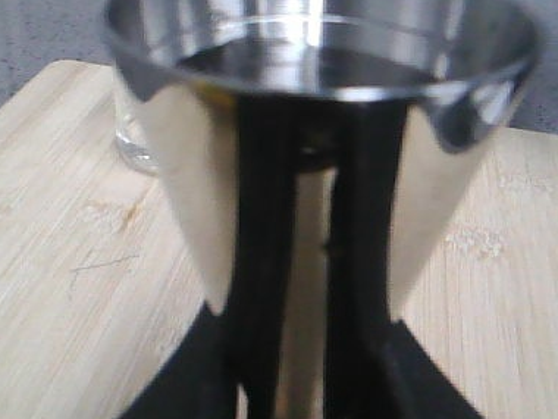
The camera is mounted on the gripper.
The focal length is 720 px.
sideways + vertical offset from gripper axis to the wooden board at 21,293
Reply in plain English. The gripper should go 7.8cm left and 4.0cm down.
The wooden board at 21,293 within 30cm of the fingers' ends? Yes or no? yes
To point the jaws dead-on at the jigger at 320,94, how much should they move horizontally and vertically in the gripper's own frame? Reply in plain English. Roughly 0.1cm right and 5.5cm up.
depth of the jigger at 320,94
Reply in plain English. Depth: 5.9cm.
